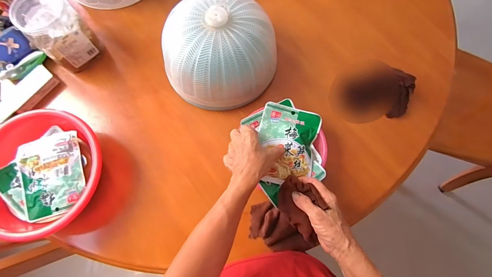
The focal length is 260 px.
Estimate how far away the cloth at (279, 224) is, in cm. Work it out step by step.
Opposite edges: (250, 219), (318, 243)
Real span ~ 12.7 cm
Apparent span = sqrt((318 - 250)**2 + (243 - 219)**2) = 72 px
Depth = focal length * real span / apparent span = 260 * 12.7 / 72 = 45.9 cm
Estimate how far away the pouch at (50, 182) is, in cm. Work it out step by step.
Opposite edges: (43, 136), (59, 217)
Real span ~ 15.6 cm
Apparent span = sqrt((59 - 43)**2 + (217 - 136)**2) = 83 px
Depth = focal length * real span / apparent span = 260 * 15.6 / 83 = 48.9 cm
